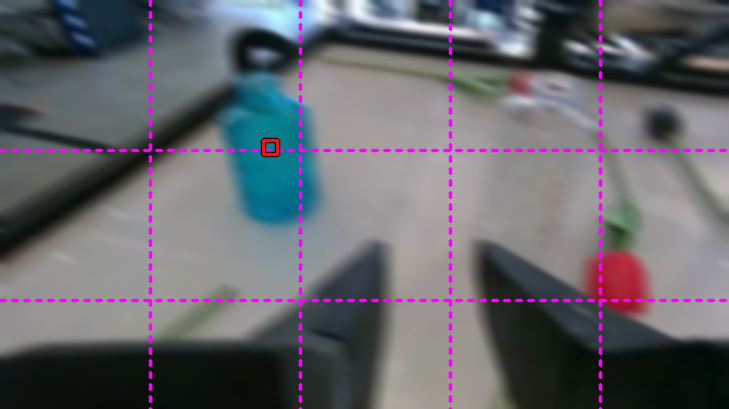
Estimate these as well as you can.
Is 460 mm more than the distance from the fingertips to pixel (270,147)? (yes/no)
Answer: Yes
